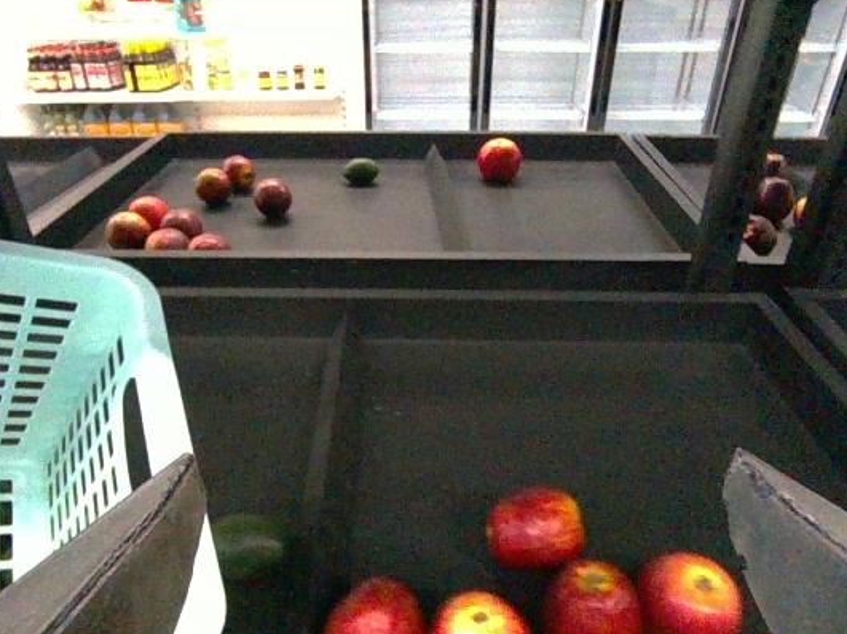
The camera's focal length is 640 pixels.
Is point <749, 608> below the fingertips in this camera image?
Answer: yes
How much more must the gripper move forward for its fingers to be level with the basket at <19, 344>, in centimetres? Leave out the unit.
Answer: 28.6
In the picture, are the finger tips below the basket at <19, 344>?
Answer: yes
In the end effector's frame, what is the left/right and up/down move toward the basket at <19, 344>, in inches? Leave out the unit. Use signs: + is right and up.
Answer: -10.4, -6.0
